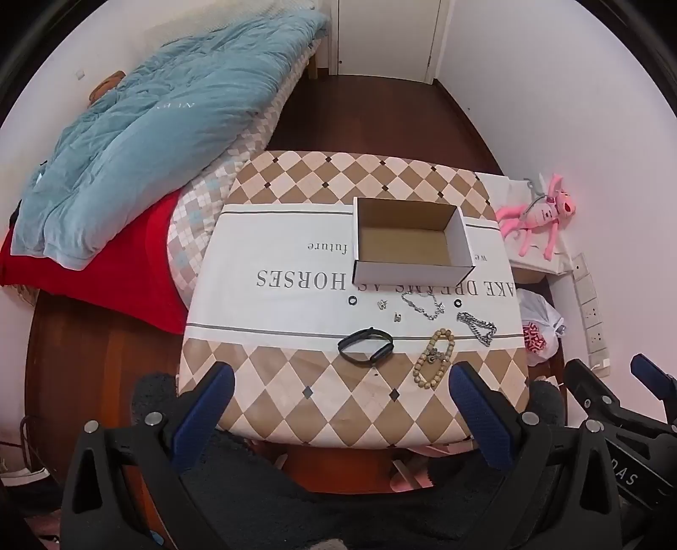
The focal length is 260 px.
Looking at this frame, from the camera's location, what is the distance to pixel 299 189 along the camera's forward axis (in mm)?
491

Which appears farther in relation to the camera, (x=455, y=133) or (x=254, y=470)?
(x=455, y=133)

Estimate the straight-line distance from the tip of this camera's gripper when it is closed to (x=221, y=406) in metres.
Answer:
0.064

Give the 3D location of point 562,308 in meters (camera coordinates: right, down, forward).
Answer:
(0.859, 0.079, 0.730)

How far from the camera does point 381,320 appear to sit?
0.384 meters

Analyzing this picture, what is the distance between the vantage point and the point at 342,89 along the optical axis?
5.196 feet

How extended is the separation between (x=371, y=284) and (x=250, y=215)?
263mm

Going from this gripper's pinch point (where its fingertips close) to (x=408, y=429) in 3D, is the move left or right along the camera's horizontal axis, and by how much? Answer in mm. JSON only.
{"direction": "right", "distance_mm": 95}

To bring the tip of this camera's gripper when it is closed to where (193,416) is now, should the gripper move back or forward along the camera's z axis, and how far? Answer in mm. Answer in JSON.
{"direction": "back", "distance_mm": 61}

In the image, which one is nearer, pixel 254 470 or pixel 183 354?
pixel 254 470

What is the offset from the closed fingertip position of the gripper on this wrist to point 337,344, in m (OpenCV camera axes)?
(-0.004, 0.045, 0.229)

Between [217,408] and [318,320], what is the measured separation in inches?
11.58

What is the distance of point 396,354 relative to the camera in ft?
1.188

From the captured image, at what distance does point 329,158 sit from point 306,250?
0.820 ft

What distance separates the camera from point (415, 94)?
5.276 feet

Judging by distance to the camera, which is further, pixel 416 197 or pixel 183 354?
pixel 416 197

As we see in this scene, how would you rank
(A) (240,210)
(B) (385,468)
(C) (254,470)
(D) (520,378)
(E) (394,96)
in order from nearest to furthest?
(C) (254,470)
(D) (520,378)
(A) (240,210)
(B) (385,468)
(E) (394,96)

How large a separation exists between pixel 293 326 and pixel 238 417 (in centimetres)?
16.0

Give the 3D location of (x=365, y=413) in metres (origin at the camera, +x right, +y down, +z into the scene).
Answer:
(0.034, 0.174, 0.327)

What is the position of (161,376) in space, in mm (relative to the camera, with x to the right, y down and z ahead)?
(-289, 144, 329)

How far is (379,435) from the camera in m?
0.314

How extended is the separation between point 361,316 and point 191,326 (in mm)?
276

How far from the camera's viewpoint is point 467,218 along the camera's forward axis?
18.67 inches

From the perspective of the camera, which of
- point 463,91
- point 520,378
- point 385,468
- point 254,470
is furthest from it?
point 463,91

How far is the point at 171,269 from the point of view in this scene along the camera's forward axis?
1.361 feet

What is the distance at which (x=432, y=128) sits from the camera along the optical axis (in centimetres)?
137.4

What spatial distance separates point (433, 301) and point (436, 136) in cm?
141.1
